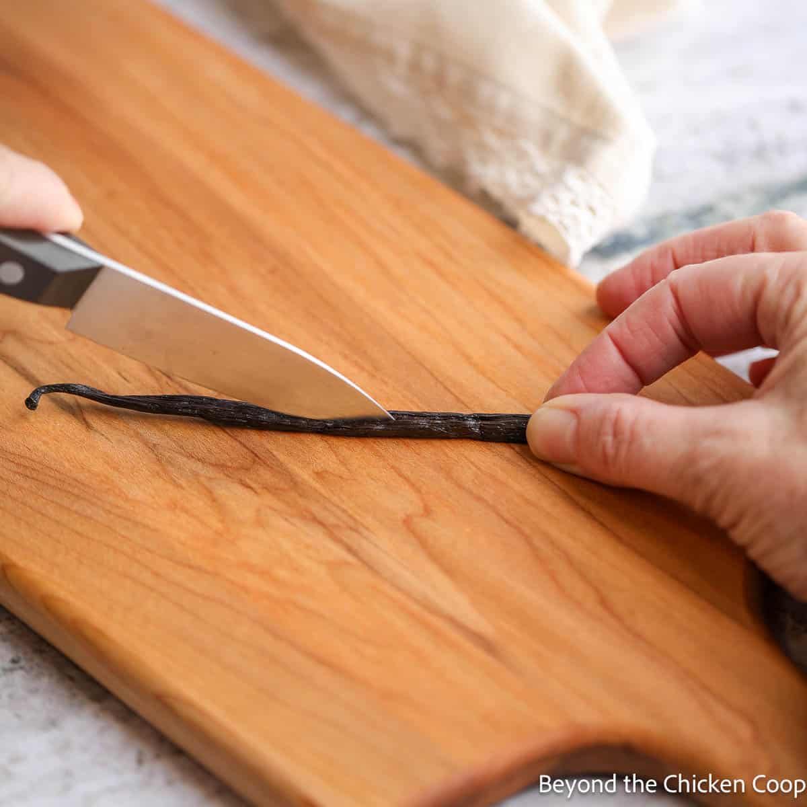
**Question:** Depth of the vanilla bean at pixel (303, 424) from the viewer?
A: 29.3 in
B: 14.4 in
**Answer:** B

**Question:** Find the depth of the stainless steel blade at pixel (207, 346).
A: 13.8 in
B: 19.8 in
**Answer:** A

**Question:** Estimate the camera's range to point (366, 247).
A: 3.1 in
B: 9.5 in
C: 5.4 in
D: 16.8 in
**Answer:** D

**Question:** What is the distance between the camera and point (137, 289)?
A: 13.3 in
B: 7.0 in
**Answer:** A

**Question:** Give me the depth of point (148, 397).
A: 14.4 in
B: 2.8 in
C: 4.8 in
D: 8.3 in
**Answer:** A

**Question:** What distance separates point (617, 504) from the camera?
A: 21.1 in
B: 31.5 in
C: 9.5 in
D: 14.1 in
**Answer:** D

**Question:** Estimate the distance that separates the vanilla bean at pixel (303, 424) and the stainless steel blade at pixel (207, 346).
A: 0.6 in
B: 0.9 in
C: 1.4 in
**Answer:** C

